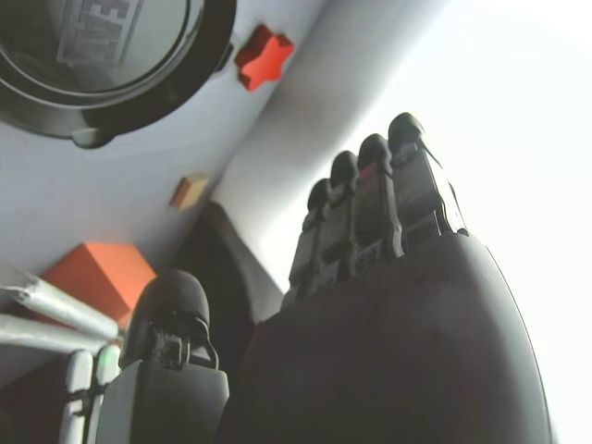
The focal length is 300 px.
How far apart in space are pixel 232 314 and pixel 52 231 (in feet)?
1.151

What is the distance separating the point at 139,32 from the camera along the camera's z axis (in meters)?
0.175

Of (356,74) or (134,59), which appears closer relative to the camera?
(134,59)

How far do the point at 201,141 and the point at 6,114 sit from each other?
0.177 m

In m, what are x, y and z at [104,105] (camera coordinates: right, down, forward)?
(-0.139, -0.083, 0.197)

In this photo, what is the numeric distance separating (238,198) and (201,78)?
224mm

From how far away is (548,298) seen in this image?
1.080ft

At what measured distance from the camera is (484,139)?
28.0 centimetres

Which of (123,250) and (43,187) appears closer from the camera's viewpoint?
(43,187)

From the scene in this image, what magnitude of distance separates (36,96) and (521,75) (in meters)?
0.339

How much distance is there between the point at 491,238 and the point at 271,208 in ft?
0.881

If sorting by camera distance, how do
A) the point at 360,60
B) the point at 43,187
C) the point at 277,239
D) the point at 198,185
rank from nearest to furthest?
the point at 43,187 < the point at 360,60 < the point at 198,185 < the point at 277,239

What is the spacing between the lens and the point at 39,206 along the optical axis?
0.246m

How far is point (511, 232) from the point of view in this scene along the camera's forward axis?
0.313 m

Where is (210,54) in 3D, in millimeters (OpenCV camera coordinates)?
(-72, -123, 208)

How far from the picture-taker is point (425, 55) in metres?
0.263

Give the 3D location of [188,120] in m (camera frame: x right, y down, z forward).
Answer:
(-0.115, -0.101, 0.276)

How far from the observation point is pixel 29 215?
0.248 m

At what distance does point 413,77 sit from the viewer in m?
0.276

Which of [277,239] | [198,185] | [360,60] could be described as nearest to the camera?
[360,60]

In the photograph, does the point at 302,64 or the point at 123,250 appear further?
the point at 123,250

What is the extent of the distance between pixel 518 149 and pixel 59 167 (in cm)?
38.4

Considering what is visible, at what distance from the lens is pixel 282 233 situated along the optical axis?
0.423m
